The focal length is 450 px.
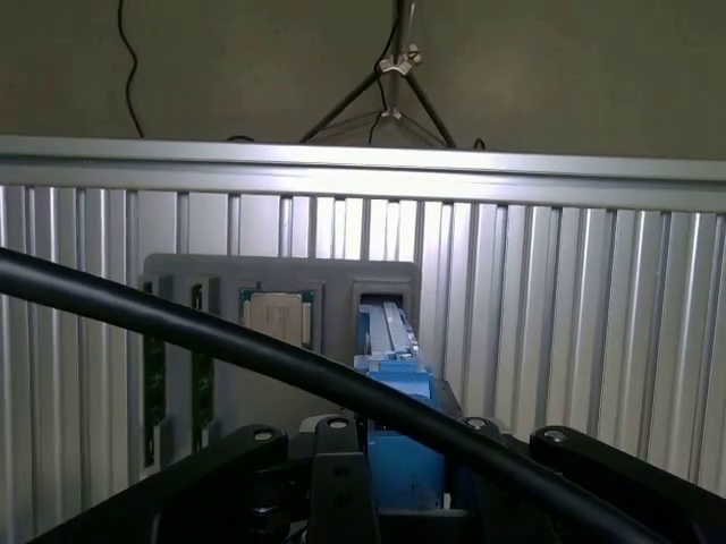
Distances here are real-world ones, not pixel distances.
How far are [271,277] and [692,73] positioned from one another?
4.505 ft

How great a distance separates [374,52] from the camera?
3.774ft

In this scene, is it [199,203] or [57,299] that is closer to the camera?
[57,299]

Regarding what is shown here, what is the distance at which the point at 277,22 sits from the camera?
1.156 meters

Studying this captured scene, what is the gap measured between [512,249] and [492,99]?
98.8cm

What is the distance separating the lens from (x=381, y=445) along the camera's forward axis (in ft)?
0.370

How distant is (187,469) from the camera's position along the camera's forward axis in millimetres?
90

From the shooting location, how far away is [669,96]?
1.172 metres

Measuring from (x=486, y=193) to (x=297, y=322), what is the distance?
16.7 centimetres

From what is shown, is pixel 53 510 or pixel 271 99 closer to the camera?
pixel 53 510

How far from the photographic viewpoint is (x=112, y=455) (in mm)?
353

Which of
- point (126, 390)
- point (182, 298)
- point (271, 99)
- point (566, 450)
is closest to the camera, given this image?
point (566, 450)

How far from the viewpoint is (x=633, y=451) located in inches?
13.42

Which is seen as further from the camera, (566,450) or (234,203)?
(234,203)

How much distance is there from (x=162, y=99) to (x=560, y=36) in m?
1.068

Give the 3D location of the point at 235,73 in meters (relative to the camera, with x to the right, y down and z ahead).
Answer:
(-0.333, -0.534, 1.161)

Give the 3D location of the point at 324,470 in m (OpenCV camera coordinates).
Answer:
(-0.007, 0.038, 0.088)

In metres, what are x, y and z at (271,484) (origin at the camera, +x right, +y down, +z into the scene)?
(-0.020, 0.046, 0.099)

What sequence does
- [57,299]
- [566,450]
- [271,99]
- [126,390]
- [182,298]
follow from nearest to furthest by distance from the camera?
1. [57,299]
2. [566,450]
3. [182,298]
4. [126,390]
5. [271,99]

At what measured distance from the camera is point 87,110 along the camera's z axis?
3.849 ft

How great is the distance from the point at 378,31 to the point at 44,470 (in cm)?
116.1

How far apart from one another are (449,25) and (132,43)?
0.841m

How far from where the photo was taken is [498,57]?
1177 mm
